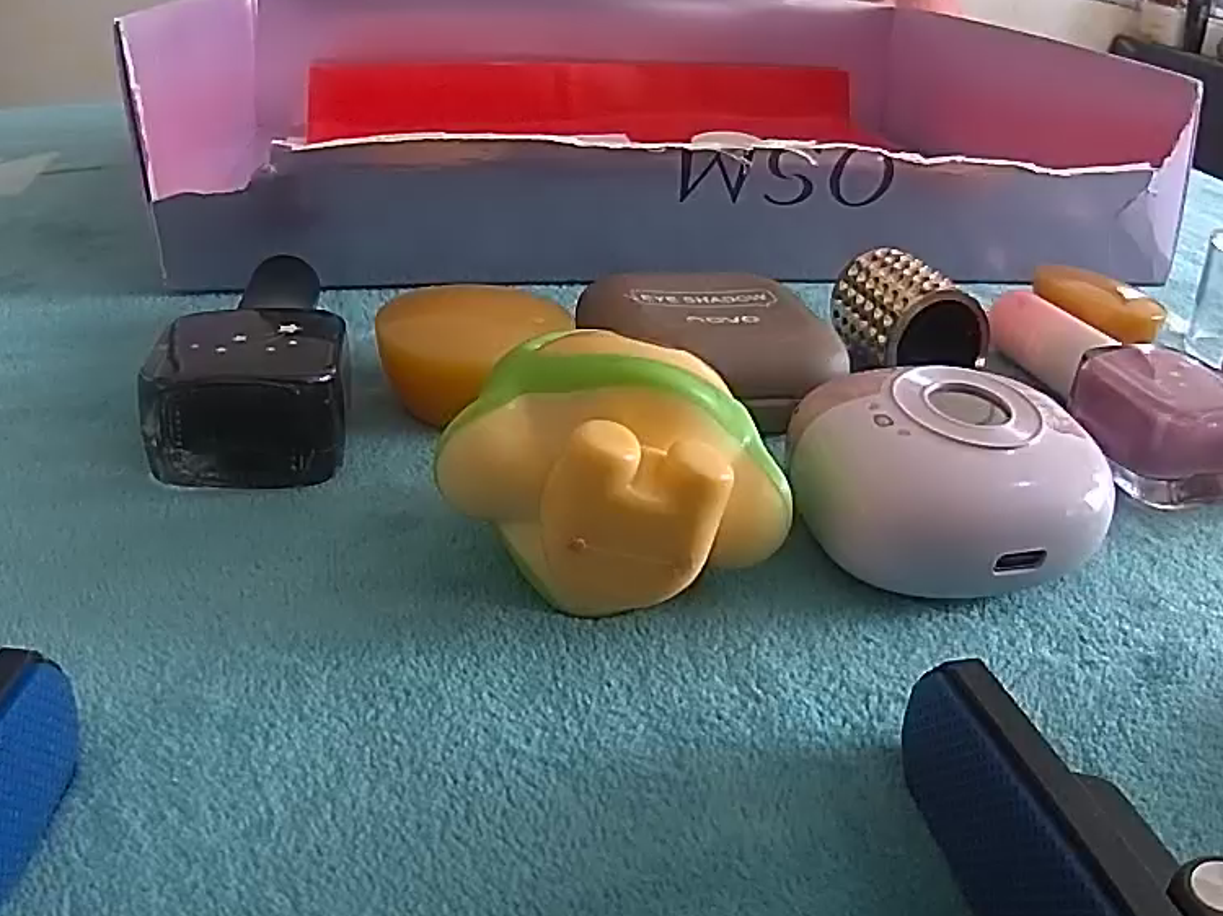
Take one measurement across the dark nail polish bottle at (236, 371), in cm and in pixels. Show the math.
Actual size ≈ 3.4 cm
Edges: (142, 371), (346, 371)
Size in pixels = 346 − 142 = 204 px
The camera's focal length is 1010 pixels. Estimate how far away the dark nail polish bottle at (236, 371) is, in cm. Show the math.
Depth = focal length × actual size ÷ size in pixels = 1010 × 3.4 ÷ 204 = 16.8 cm
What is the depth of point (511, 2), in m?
0.420
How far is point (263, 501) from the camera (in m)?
0.159
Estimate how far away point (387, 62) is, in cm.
41.8
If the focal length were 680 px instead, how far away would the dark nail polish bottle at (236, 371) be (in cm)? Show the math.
Depth = focal length × actual size ÷ size in pixels = 680 × 3.4 ÷ 204 = 11.3 cm
